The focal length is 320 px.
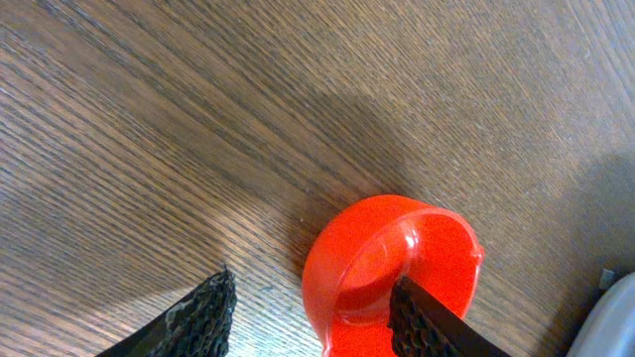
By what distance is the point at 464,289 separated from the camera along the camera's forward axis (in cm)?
11.1

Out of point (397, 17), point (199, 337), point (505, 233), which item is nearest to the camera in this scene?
point (199, 337)

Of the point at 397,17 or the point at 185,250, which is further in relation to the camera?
the point at 397,17

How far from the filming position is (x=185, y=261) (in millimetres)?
103

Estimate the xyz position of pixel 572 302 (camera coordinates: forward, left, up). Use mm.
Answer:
(184, -148, -71)

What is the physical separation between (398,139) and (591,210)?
144mm

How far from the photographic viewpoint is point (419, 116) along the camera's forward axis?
135 millimetres

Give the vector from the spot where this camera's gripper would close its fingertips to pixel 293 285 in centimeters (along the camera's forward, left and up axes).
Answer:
(2.2, 0.8, -0.5)

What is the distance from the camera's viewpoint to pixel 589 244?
0.616 feet

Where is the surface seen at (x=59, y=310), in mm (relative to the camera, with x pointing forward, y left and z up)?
(91, 74, -37)

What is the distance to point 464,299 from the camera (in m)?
0.111

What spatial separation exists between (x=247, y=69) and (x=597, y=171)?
20.6 cm

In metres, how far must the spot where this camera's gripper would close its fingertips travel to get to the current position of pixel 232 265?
0.031

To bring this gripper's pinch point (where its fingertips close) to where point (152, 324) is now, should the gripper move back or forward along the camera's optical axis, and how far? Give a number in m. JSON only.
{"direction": "back", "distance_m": 0.032}

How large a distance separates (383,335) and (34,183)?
0.397 ft

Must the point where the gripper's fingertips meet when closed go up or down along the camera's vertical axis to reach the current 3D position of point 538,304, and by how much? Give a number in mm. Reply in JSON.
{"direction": "down", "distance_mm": 34}

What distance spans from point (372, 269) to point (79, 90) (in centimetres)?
11.0

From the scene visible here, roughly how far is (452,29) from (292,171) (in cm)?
9.5

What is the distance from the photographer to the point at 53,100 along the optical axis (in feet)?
0.286

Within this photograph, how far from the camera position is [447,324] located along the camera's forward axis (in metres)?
0.066

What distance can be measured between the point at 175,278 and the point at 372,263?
0.068 metres

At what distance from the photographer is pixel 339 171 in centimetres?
12.2

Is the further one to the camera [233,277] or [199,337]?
[233,277]

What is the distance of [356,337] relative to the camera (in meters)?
0.115

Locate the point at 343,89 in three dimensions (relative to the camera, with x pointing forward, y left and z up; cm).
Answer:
(12.1, -1.0, 3.4)

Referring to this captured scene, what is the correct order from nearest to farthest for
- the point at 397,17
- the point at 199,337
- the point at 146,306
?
the point at 199,337, the point at 146,306, the point at 397,17
